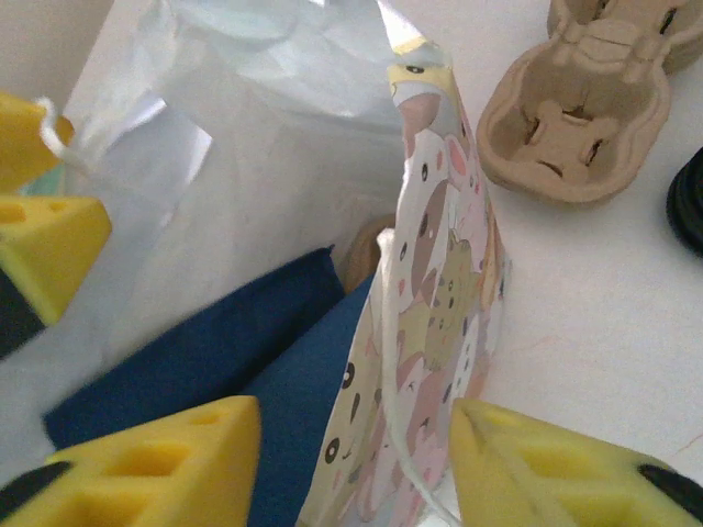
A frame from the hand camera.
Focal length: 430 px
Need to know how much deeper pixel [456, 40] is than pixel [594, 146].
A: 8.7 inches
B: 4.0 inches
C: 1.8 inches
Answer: B
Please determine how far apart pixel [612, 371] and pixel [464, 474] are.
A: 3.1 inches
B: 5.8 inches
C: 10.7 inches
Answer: C
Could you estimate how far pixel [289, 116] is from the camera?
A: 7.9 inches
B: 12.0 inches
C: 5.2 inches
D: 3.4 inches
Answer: A
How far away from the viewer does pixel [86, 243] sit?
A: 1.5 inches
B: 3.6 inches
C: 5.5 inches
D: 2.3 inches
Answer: C
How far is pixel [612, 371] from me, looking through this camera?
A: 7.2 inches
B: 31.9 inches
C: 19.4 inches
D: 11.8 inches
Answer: D
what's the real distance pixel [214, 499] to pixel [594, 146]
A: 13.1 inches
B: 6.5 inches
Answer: A
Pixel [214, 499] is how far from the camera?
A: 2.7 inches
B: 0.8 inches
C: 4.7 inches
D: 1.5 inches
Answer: A
